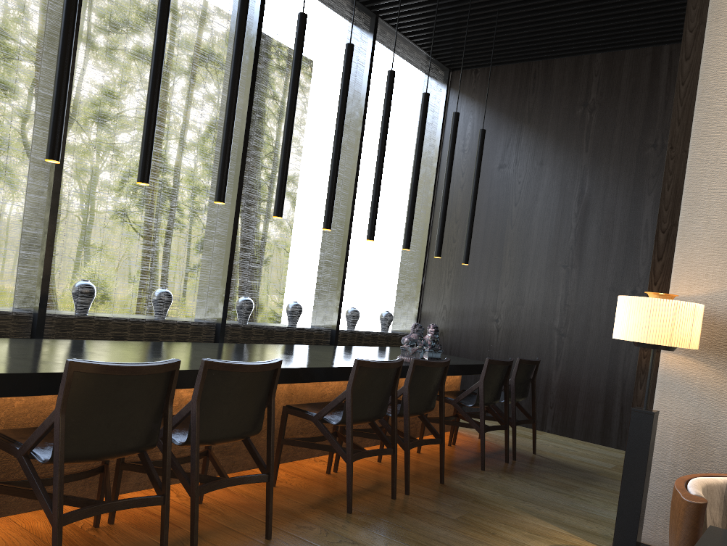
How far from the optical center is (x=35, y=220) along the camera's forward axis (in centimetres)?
414

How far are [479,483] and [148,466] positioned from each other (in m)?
2.50

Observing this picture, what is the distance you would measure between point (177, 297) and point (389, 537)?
266cm

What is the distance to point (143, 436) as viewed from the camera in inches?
96.2

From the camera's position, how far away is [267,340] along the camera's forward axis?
5756 millimetres

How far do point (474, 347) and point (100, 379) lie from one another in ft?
17.8

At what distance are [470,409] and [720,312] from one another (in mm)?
4245

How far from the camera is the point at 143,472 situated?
280cm

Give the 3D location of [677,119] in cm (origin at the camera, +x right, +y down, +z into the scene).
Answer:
(161, -78, 334)

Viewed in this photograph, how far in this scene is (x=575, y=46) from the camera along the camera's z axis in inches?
262

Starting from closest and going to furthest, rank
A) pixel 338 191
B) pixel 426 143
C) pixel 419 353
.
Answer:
pixel 419 353, pixel 338 191, pixel 426 143

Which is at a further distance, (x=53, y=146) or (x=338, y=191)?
(x=338, y=191)

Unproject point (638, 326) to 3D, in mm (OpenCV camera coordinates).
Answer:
(1254, 246, 2926)

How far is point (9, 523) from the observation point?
8.81 feet

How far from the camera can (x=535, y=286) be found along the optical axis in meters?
6.84

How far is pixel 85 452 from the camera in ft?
7.41

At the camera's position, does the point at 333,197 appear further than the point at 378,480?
Yes

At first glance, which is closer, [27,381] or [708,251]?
[27,381]

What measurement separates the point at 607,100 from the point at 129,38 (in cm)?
459

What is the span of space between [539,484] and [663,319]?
206cm

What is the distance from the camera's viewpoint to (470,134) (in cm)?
751

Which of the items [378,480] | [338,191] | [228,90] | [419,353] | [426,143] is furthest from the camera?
[426,143]

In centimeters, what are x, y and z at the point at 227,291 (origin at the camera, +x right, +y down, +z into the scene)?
(-111, 15, 525)
